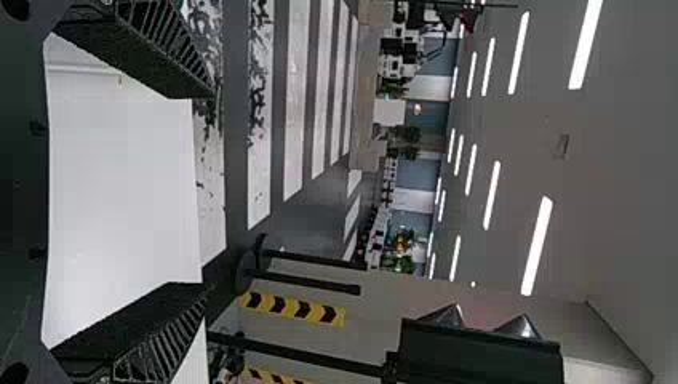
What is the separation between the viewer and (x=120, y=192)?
17.39 inches

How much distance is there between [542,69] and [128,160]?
5272mm

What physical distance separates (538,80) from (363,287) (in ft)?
12.49

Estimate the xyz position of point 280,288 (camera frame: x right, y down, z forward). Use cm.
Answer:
(-45.6, 76.8, 270.3)

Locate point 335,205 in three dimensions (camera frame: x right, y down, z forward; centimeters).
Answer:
(-7.1, 25.6, 584.8)

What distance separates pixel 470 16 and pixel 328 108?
310.8 centimetres

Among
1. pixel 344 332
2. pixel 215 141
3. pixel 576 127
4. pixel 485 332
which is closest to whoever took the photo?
pixel 485 332

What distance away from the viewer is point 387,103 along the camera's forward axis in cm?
861.4

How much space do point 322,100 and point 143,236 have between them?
3.92 metres

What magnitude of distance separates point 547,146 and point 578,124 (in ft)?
2.22

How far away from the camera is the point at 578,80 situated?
345.4 cm

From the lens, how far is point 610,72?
2932 mm

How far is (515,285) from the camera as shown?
4479 mm

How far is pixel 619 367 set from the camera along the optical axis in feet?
6.94

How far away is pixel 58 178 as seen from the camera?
360 mm

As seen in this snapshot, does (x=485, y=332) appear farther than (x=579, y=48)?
No

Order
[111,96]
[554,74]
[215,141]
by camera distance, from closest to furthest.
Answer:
[111,96]
[215,141]
[554,74]

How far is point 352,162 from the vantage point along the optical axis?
679.0 cm

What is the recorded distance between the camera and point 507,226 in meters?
5.15

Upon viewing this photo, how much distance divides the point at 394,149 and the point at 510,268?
26.010 ft

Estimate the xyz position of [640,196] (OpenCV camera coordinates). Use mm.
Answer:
(2081, 39, 2373)

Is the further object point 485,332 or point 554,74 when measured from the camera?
point 554,74
